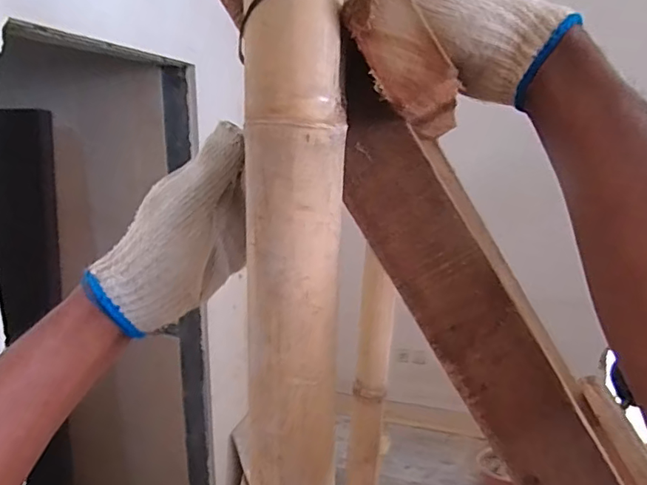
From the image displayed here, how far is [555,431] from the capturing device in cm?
28.8

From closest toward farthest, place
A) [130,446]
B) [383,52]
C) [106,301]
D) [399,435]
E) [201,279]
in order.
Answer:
[383,52] → [106,301] → [201,279] → [130,446] → [399,435]

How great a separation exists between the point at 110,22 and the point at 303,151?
116.6 cm

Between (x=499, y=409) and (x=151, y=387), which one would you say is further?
(x=151, y=387)

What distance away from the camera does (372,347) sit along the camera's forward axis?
2.629ft

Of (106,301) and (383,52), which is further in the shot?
(106,301)

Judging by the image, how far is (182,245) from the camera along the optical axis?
0.32 m

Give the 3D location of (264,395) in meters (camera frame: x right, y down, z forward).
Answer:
(-0.034, 0.088, 0.284)

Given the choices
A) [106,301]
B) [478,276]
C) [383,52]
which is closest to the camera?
[383,52]

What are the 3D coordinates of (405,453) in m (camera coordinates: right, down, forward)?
(0.434, 1.118, 2.591)

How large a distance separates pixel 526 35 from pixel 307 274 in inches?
8.10

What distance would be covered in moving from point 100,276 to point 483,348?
242 mm

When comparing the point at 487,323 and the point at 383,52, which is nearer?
the point at 383,52

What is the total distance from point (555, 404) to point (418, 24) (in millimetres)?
221

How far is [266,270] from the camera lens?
266mm

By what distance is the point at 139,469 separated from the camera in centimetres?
207.6

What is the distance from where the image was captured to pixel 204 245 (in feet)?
1.09

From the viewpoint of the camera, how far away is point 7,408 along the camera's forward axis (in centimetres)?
28.9

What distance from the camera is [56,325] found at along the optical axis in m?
0.31

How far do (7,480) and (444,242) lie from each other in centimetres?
29.3

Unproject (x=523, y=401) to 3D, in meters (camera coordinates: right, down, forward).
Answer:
(0.118, 0.094, 0.291)

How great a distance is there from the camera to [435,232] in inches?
11.28

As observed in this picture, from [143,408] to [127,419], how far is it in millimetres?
81
